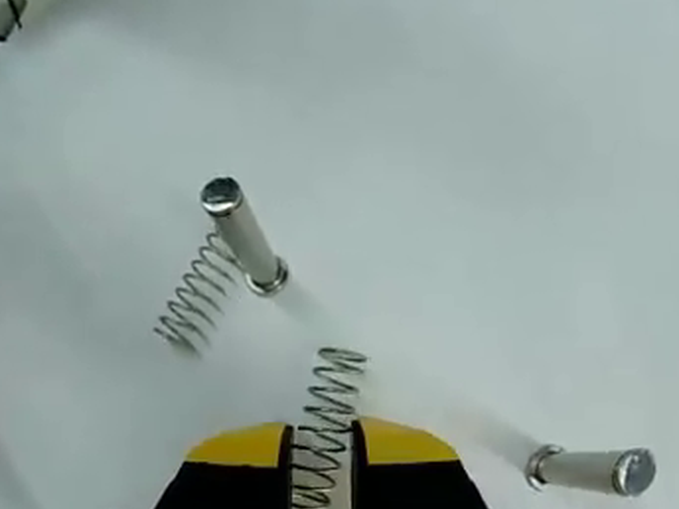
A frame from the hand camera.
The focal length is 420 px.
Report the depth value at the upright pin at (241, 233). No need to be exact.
The depth is 12 centimetres.
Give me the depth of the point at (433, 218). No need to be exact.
Looks like 17 centimetres.
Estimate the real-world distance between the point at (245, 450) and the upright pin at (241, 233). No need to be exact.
Estimated: 6 centimetres.
